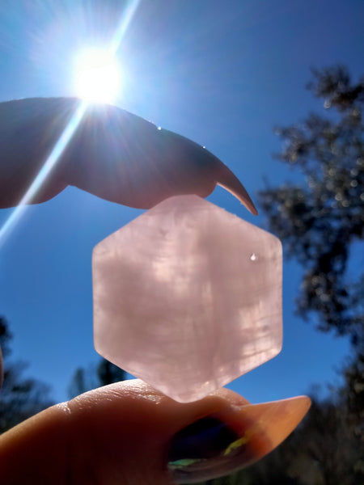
Input: Jaw opening for the translucent gemstone near (188, 297) (cm)? Use a full sentence.
Output: A gripper closing on the translucent gemstone near (188, 297) needs an opening of about 3.0 cm.
